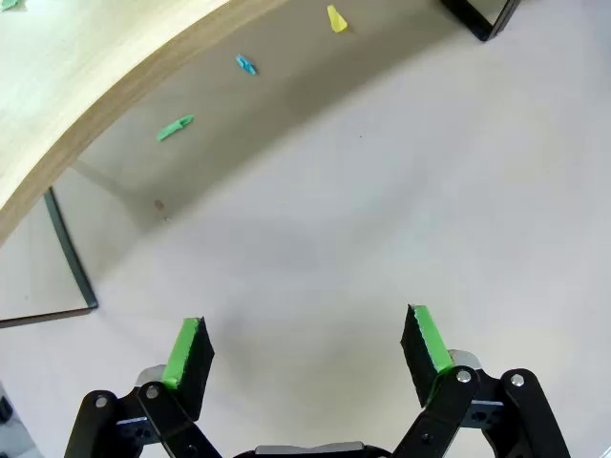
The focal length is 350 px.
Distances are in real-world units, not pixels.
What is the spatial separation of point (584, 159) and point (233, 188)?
0.293m

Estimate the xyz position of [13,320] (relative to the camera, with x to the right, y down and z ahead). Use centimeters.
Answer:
(-30.3, 9.0, 25.9)

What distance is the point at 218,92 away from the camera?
254 millimetres

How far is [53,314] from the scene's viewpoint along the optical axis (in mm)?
261

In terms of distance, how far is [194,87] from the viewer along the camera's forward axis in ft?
0.843

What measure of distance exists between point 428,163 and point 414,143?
1.8 centimetres

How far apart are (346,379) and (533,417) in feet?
0.561

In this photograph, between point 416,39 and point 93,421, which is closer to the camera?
point 93,421

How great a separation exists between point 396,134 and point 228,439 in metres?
0.269

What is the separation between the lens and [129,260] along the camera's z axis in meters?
0.254

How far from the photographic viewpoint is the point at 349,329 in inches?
9.22

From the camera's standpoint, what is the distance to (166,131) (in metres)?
0.257

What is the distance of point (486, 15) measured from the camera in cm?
23.5

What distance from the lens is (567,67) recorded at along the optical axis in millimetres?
225

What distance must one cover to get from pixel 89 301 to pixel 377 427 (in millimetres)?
258

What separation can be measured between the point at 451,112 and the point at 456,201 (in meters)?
0.069

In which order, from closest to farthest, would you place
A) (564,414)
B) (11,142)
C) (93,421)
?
(93,421) → (11,142) → (564,414)

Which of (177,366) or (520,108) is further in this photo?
(520,108)

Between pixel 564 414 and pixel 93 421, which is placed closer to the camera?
pixel 93 421

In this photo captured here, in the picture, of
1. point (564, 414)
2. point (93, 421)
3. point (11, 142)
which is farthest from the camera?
point (564, 414)

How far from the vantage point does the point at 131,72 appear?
3.55 inches

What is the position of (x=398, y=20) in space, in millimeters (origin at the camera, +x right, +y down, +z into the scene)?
(78, -178, 243)

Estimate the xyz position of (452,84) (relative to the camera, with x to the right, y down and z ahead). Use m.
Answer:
(0.114, -0.117, 0.236)
